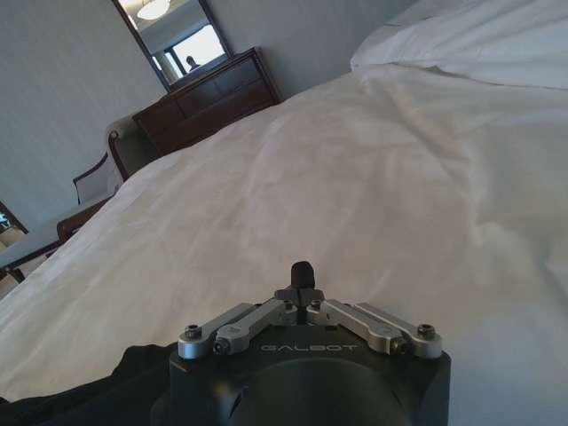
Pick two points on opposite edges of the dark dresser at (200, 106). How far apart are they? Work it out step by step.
Actual size ≈ 113.7 cm
Edge pixels: (146, 133), (267, 74)
Size in the image = √((267 − 146)² + (133 − 74)²) = 135 px
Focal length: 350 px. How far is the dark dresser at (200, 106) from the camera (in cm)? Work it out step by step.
Depth = focal length × actual size / size in the image = 350 × 113.7 / 135 = 294.8 cm
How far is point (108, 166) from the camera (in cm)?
332.4
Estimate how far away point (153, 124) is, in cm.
291.7
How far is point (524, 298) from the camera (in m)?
0.18
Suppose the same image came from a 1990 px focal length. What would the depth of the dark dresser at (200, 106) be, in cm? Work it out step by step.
Depth = focal length × actual size / size in the image = 1990 × 113.7 / 135 = 1676.0 cm
